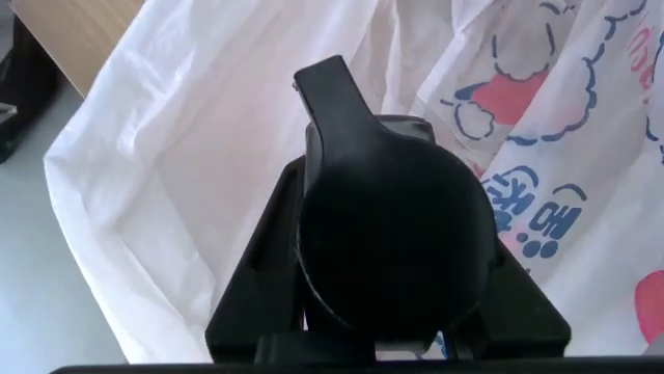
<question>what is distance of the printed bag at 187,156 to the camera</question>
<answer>about 172 millimeters</answer>
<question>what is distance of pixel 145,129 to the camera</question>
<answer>about 156 millimeters</answer>
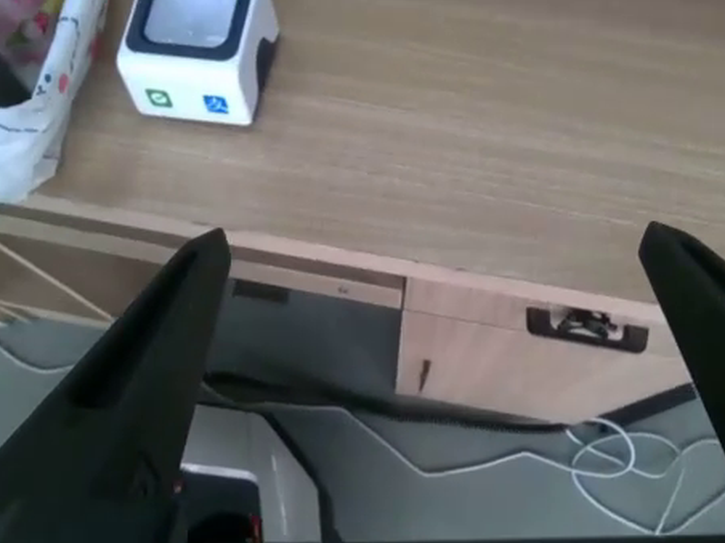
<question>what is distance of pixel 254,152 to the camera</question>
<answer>about 417 millimeters</answer>
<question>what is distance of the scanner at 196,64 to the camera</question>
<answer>about 388 millimeters</answer>
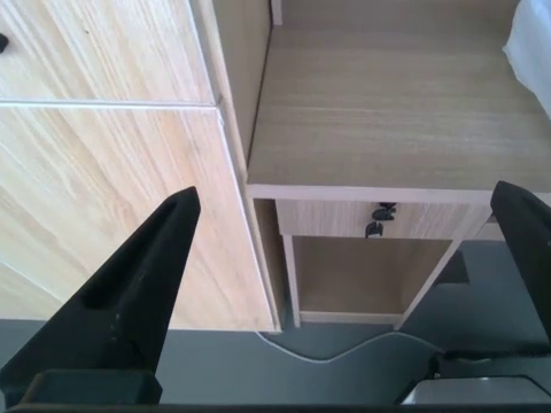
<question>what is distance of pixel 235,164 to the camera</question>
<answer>about 424 millimeters</answer>
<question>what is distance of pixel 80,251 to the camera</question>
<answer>about 632 millimeters</answer>
